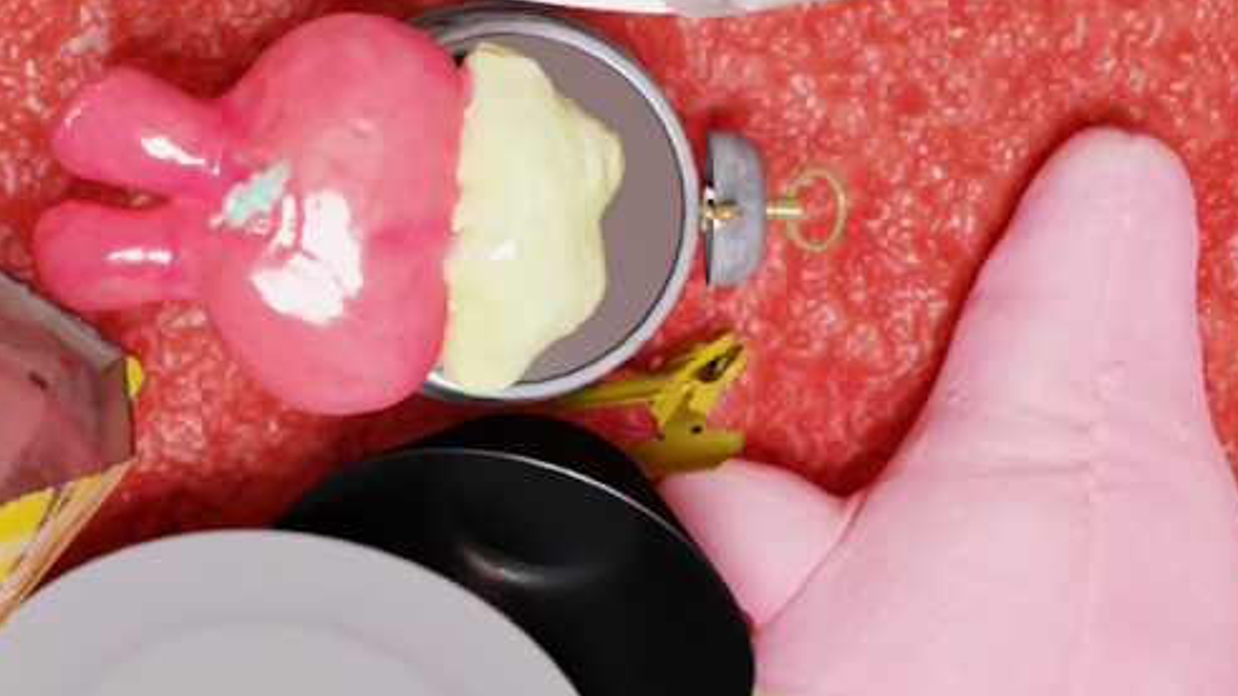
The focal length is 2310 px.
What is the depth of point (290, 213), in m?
0.504
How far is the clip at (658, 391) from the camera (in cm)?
59.9
